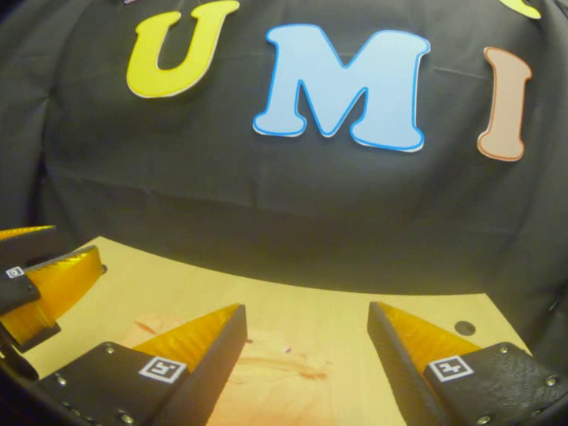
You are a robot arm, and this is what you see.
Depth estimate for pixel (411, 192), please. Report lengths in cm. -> 45.9 centimetres from the camera.
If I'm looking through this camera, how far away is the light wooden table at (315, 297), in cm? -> Its depth is about 49.9 centimetres.
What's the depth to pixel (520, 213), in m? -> Estimated at 0.404 metres.
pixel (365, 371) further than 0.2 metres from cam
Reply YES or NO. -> YES
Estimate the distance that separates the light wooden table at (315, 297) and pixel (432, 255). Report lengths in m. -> Estimated: 0.281 metres.
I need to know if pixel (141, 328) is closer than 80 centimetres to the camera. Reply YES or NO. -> YES
